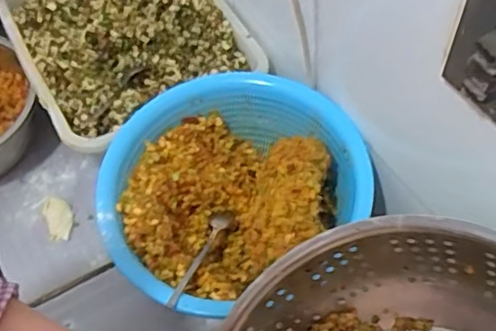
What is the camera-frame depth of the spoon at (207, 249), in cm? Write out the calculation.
Edge pixels: (223, 213), (174, 307)
Real span parallel to the image plane ≈ 12.6 cm
Span in pixels = √((223 − 174)² + (307 − 213)²) = 106 px
Focal length ≈ 580 px
Depth = focal length × real span / span in pixels = 580 × 12.6 / 106 = 68.9 cm
